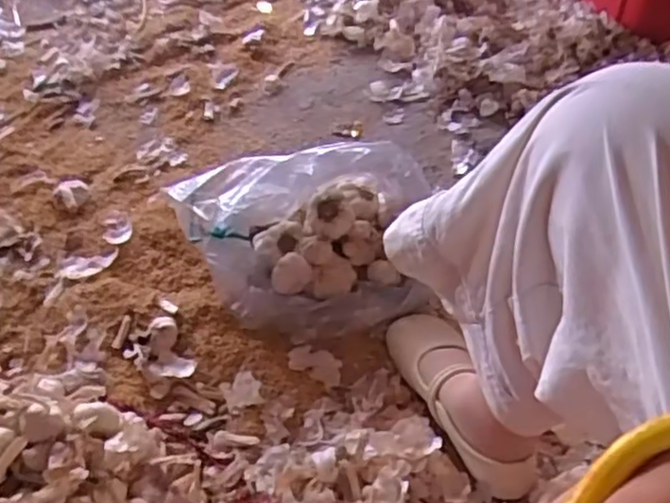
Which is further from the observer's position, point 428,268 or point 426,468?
point 426,468

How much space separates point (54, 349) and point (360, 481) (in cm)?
40.8

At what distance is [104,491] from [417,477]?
323 millimetres

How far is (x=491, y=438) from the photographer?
2.298ft

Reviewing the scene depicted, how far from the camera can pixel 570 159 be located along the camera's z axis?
0.405 metres

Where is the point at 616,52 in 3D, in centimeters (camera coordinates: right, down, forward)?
(44.4, -31.4, 109.5)

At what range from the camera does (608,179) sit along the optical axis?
0.388 m

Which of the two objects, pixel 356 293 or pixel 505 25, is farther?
pixel 505 25

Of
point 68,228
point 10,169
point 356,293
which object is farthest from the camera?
point 10,169

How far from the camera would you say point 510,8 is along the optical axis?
1.342 metres

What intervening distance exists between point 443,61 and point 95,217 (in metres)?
0.631

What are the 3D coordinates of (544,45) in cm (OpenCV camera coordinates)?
(34.5, -33.8, 113.9)

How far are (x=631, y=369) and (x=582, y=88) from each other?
0.169 metres

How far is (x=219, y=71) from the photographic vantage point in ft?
4.124

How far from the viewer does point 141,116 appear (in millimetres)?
1200

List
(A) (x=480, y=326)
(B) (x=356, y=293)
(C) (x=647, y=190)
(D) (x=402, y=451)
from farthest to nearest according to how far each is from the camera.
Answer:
1. (B) (x=356, y=293)
2. (D) (x=402, y=451)
3. (A) (x=480, y=326)
4. (C) (x=647, y=190)

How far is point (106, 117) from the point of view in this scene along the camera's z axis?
1.207 m

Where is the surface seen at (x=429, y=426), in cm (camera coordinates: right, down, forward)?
(10.7, 19.9, 78.2)

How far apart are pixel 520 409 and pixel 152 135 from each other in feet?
2.636

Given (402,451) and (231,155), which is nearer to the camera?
(402,451)

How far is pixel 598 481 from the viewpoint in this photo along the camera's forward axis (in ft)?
0.673

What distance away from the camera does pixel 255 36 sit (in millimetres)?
1326

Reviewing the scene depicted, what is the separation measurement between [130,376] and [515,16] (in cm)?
96.8
